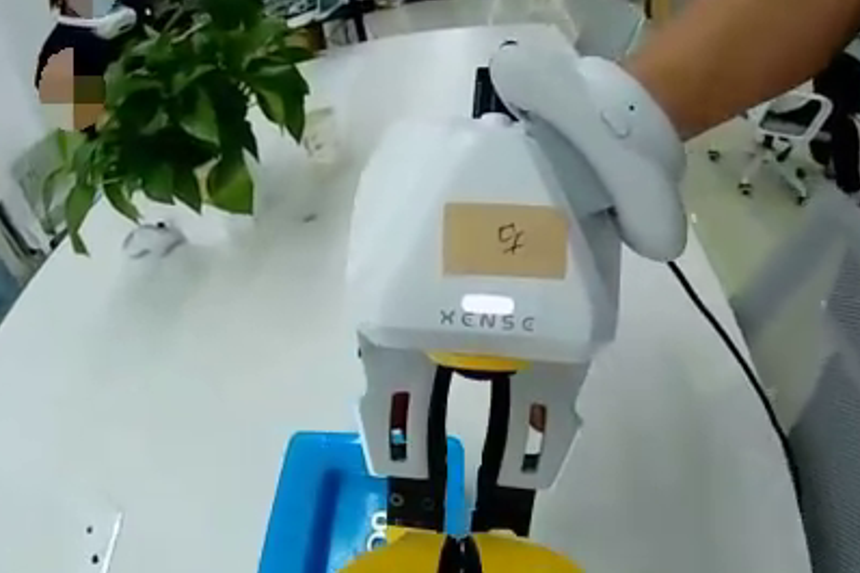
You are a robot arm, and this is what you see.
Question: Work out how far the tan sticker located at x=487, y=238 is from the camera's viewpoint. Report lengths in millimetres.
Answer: 92 millimetres

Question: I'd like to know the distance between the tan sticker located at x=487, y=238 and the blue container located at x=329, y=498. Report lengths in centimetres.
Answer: 28.2 centimetres

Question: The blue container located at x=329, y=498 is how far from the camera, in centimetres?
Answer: 31.3 centimetres

